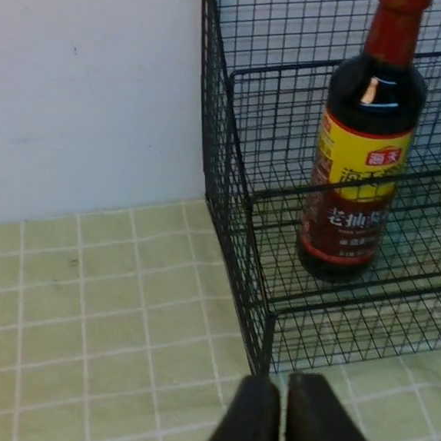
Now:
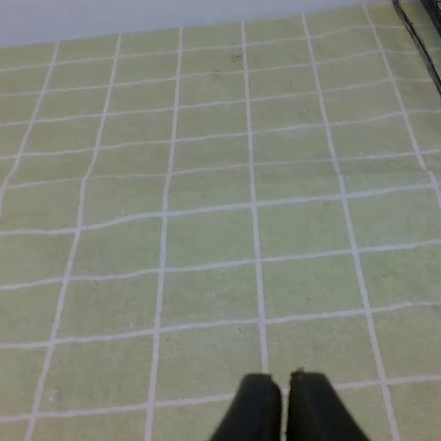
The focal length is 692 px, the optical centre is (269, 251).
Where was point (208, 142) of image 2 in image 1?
[50, 369]
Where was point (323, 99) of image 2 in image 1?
[146, 317]
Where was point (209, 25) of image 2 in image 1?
[48, 218]
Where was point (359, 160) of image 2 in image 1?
[172, 390]
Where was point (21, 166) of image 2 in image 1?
out of view
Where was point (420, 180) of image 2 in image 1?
[217, 412]
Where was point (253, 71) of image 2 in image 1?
[88, 280]
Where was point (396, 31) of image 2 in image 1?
[208, 237]
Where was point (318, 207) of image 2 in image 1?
out of view
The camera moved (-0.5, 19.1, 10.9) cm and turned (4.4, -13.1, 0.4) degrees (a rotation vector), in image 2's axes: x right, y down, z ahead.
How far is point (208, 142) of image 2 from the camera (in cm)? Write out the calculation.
In image 1: (50, 369)
Lens distortion: small
Corrected for the turn = (50, 369) rotated by (-4.4, 13.1, -0.4) degrees = (214, 419)
Shift in y = 419 − 142 = 277 px
Pixels from centre = 419 − 251 = 168 px
Depth = (focal length × move down − pixels from centre × move ahead) / shift = (692 × 19.1 − 168 × 10.9) / 277 = (13217.2 − 1831.2) / 277 = 11386 / 277 = 41.1 cm
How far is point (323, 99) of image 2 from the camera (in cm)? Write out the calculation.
In image 1: (146, 317)
Lens distortion: small
Corrected for the turn = (146, 317) rotated by (-4.4, 13.1, -0.4) degrees = (306, 370)
Shift in y = 370 − 99 = 271 px
Pixels from centre = 370 − 251 = 119 px
Depth = (focal length × move down − pixels from centre × move ahead) / shift = (692 × 19.1 − 119 × 10.9) / 271 = (13217.2 − 1297.1) / 271 = 11920.1 / 271 = 44.0 cm
